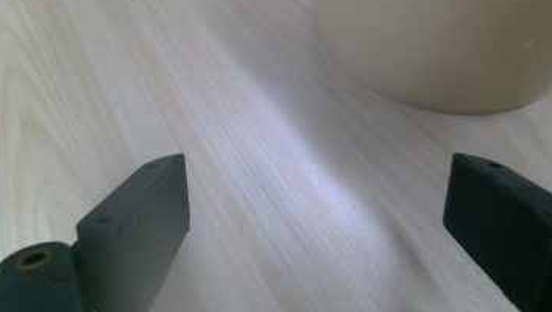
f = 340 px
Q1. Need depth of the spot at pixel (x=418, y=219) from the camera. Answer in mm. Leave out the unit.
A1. 128

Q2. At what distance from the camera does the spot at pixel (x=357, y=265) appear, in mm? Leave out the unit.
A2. 121

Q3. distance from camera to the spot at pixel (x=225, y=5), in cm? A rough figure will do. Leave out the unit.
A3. 20

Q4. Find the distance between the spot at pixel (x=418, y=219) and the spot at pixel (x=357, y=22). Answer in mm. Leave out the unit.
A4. 82

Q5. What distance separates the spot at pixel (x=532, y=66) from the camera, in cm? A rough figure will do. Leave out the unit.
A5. 12

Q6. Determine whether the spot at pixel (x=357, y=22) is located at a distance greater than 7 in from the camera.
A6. no

